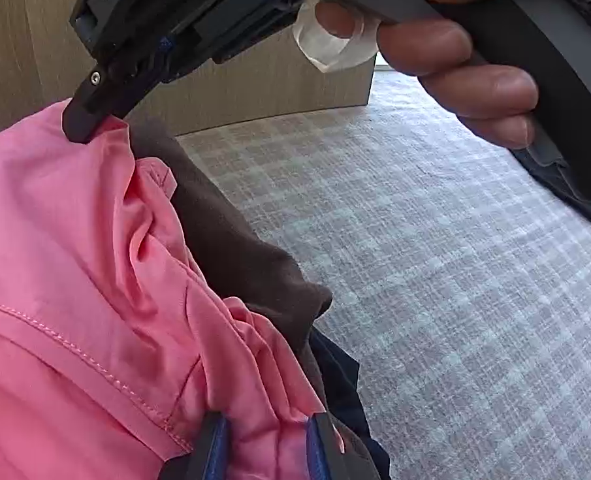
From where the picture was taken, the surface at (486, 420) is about 210 millimetres away.
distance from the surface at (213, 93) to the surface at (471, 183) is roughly 257 millimetres
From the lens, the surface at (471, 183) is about 373 millimetres away.
